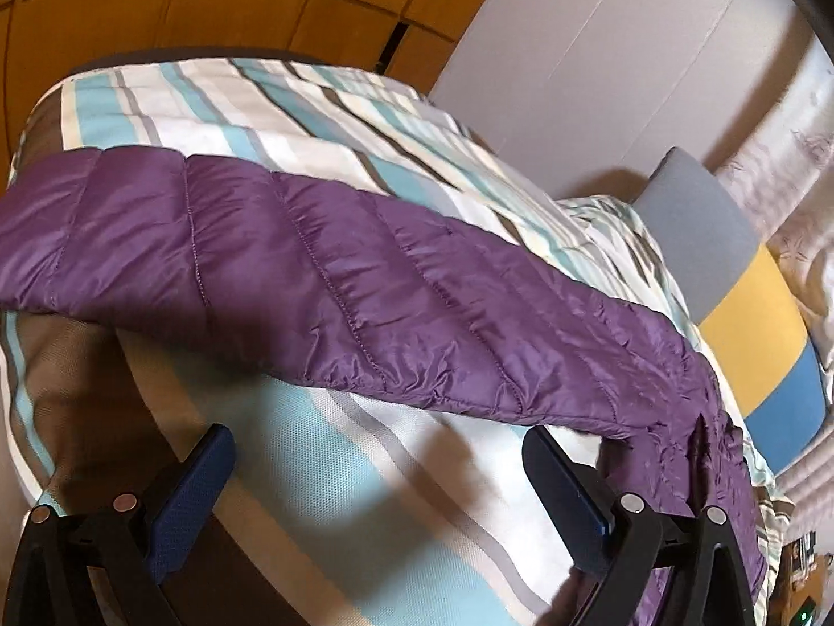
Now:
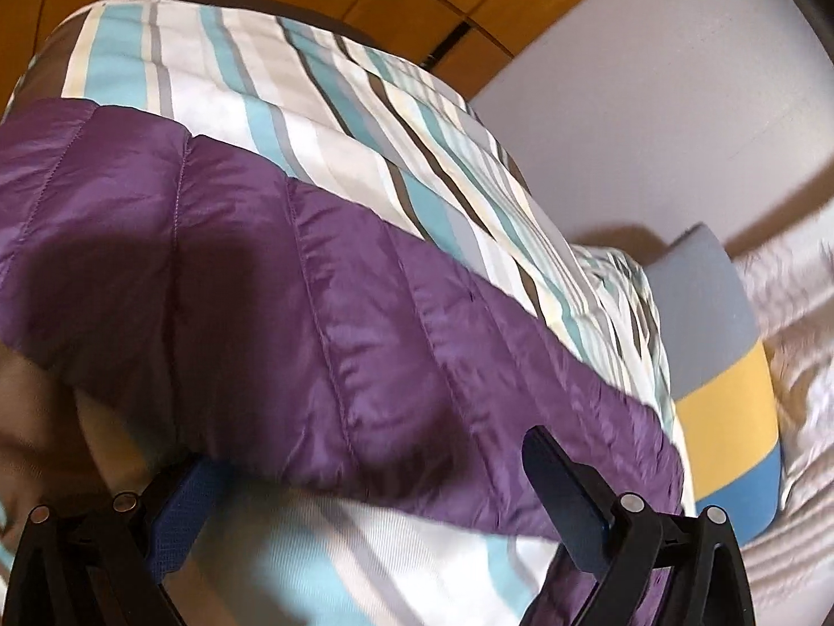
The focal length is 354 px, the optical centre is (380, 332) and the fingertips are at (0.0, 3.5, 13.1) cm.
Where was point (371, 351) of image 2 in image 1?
[364, 273]
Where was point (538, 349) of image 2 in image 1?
[523, 265]
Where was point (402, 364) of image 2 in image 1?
[393, 281]
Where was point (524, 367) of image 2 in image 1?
[512, 278]
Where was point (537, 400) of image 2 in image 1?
[532, 303]
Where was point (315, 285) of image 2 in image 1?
[308, 236]
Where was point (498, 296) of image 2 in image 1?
[476, 231]
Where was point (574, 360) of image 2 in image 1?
[567, 279]
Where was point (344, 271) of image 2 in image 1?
[331, 224]
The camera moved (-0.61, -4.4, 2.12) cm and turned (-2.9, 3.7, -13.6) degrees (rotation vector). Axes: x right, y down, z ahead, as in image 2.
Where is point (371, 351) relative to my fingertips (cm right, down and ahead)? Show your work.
Same point in image 1: (364, 273)
Lens distortion: small
With the camera's turn undone = (364, 273) rotated by (2.9, -3.7, 13.6) degrees = (358, 249)
Parallax in y = 249 - 351 = -102 px
Pixels from centre = 249 - 332 = -83 px
Depth = (focal length * move down - pixels from centre * move ahead) / parallax = (354 * (-4.4) - (-83) * 2.12) / (-102) = (-1557.6 - (-175.96)) / (-102) = -1381.64 / (-102) = 13.5 cm
Right of the camera = (x - centre x) * depth / focal length = (371 - 380) * 13.5 / 354 = -0.3 cm
Down from the camera = (y - centre y) * depth / focal length = (351 - 332) * 13.5 / 354 = 0.7 cm
From the fingertips = (right, down, depth) - fingertips = (-0.3, 0.7, 13.5) - (0.0, 3.5, 13.1) = (-0.3, -2.8, 0.4) cm
Between the fingers? no
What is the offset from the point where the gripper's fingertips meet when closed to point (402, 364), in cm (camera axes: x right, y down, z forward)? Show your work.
Same point in image 1: (393, 281)
Lens distortion: small
With the camera's turn undone = (393, 281) rotated by (2.9, -3.7, 13.6) degrees = (384, 265)
Parallax in y = 265 - 364 = -99 px
Pixels from centre = 265 - 332 = -67 px
Depth = (focal length * move down - pixels from centre * move ahead) / parallax = (354 * (-4.4) - (-67) * 2.12) / (-99) = (-1557.6 - (-142.04)) / (-99) = -1415.56 / (-99) = 14.3 cm
Right of the camera = (x - centre x) * depth / focal length = (402 - 380) * 14.3 / 354 = 0.9 cm
Down from the camera = (y - centre y) * depth / focal length = (364 - 332) * 14.3 / 354 = 1.3 cm
From the fingertips = (right, down, depth) - fingertips = (0.9, 1.3, 14.3) - (0.0, 3.5, 13.1) = (0.9, -2.2, 1.2) cm
Between the fingers? no
